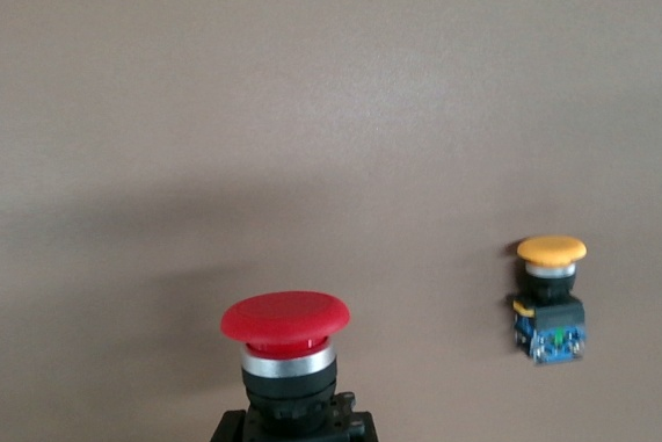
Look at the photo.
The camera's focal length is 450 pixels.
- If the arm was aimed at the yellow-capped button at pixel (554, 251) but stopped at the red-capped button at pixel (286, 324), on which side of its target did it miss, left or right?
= left
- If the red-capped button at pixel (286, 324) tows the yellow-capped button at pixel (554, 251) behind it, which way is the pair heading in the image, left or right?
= left
